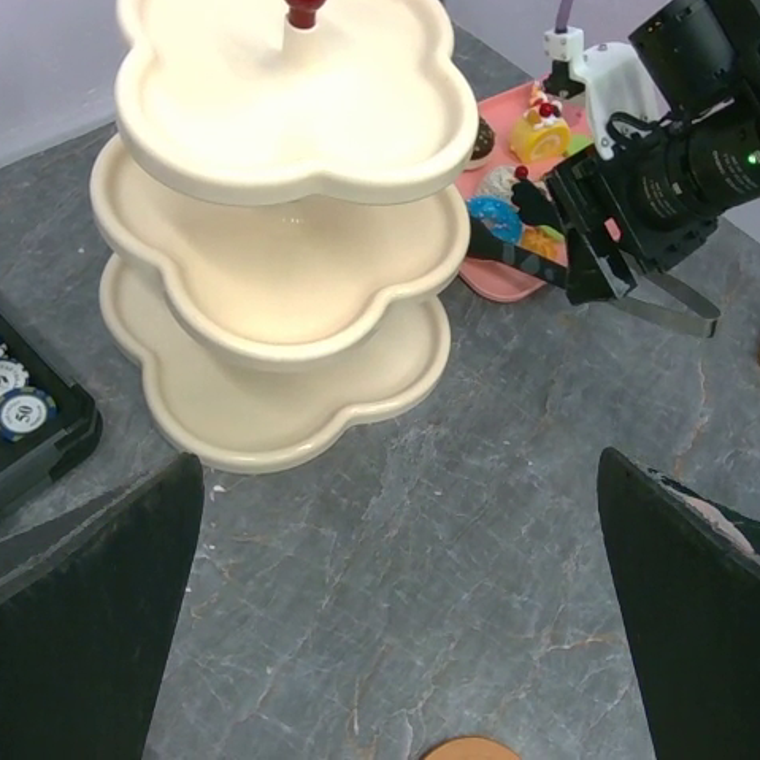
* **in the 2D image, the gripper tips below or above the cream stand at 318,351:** below
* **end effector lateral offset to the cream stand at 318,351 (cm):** left by 4.8
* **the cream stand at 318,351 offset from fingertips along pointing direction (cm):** 18.7
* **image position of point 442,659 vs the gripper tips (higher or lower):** lower
